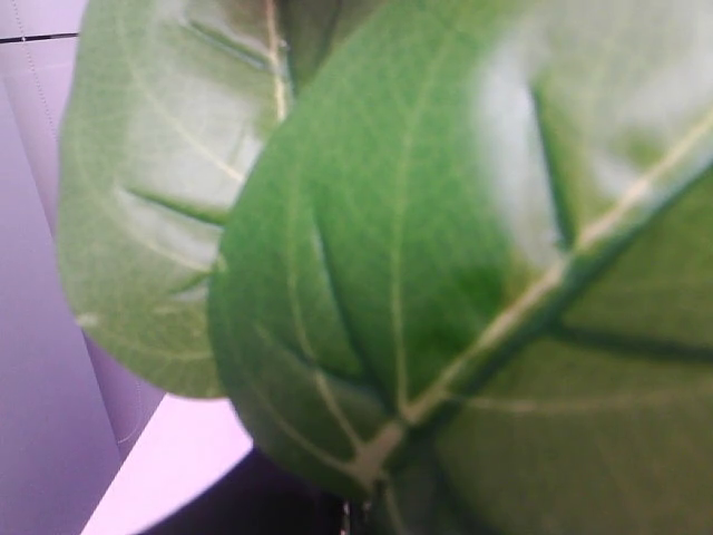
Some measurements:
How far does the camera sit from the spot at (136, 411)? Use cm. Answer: About 101 cm
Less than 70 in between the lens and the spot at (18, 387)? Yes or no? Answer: Yes
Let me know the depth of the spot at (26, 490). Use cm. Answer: About 75 cm
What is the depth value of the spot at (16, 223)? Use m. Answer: About 0.77 m
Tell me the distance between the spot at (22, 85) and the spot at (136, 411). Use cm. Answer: About 58 cm
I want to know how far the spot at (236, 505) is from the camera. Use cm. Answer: About 6 cm
